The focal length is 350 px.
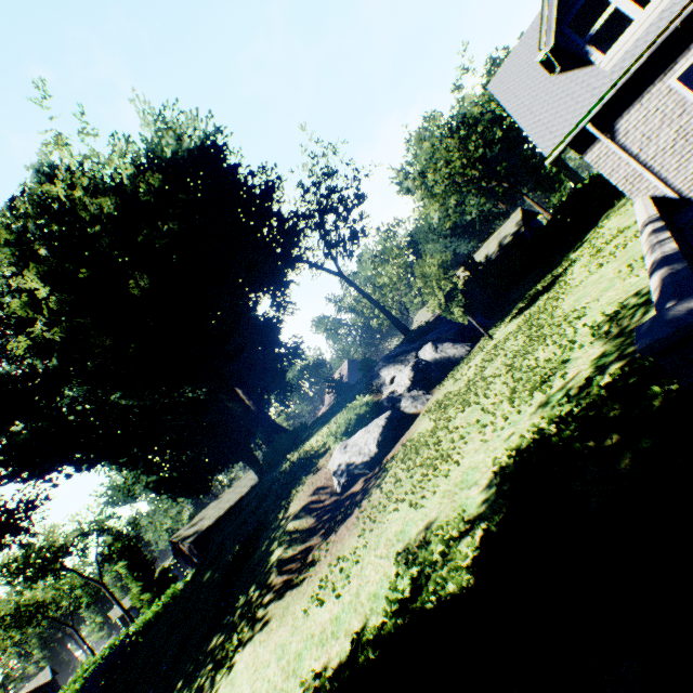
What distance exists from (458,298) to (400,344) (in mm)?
9365

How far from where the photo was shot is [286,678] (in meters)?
5.27

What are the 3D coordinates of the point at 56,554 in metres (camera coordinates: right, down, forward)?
(-36.62, 26.36, 43.81)

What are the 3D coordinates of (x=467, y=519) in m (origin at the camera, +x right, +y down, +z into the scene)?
(1.58, 2.26, 4.54)

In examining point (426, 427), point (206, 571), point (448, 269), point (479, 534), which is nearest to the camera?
point (479, 534)

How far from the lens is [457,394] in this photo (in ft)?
37.8

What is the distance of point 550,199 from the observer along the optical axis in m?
75.1

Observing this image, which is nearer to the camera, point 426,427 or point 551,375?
point 551,375

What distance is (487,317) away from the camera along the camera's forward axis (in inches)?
1053

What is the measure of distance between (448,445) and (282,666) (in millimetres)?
5048

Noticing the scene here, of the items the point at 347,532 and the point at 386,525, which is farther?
the point at 347,532

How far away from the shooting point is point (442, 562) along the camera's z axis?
166 inches

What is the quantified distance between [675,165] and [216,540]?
1033 inches

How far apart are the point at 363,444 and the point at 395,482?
4786 millimetres

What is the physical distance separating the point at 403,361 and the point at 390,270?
5446 cm

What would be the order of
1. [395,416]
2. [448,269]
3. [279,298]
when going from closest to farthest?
[395,416] < [448,269] < [279,298]

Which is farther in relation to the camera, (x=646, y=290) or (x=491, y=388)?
(x=491, y=388)

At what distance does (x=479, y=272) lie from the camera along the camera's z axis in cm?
3130

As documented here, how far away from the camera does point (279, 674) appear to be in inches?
217

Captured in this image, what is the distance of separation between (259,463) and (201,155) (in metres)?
35.3

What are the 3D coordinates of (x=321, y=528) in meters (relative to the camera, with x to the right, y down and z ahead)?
(-0.78, 5.59, 10.62)

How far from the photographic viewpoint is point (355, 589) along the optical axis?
5609 mm

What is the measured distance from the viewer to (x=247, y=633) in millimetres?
7949
